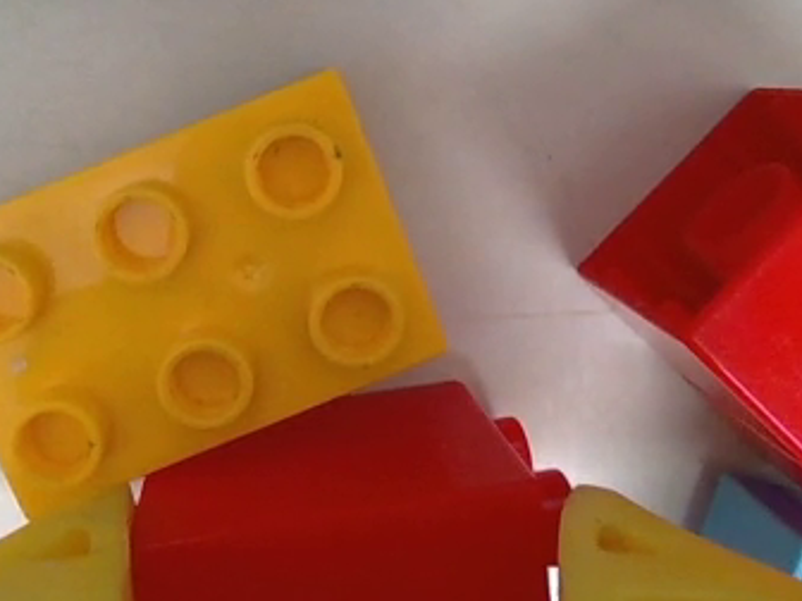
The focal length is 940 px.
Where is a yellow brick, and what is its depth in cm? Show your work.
Position in the image: (213, 282)
Opposite edges: (118, 159), (232, 436)
Size in pixels = sqrt((232 - 118)**2 + (436 - 159)**2) = 300 px
Physical size ~ 3.0 cm
Distance from the camera = focal length * physical size / size in pixels = 940 * 3.0 / 300 = 9.4 cm
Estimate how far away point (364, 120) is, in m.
0.11
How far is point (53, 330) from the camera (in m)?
0.09
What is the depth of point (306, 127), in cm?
9.1
